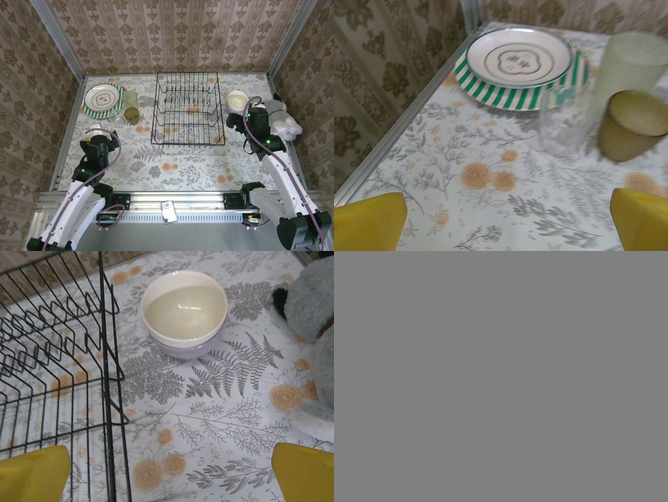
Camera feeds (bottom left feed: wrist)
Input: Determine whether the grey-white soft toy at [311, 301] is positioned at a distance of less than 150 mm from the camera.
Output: No.
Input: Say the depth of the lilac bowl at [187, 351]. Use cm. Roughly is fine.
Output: Roughly 27 cm.
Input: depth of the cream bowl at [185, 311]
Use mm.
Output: Somewhere near 315 mm.
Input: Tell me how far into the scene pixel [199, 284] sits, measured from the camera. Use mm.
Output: 289 mm from the camera.
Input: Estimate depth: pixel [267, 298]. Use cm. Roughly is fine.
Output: Around 35 cm.
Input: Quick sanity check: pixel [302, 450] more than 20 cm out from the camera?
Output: No.
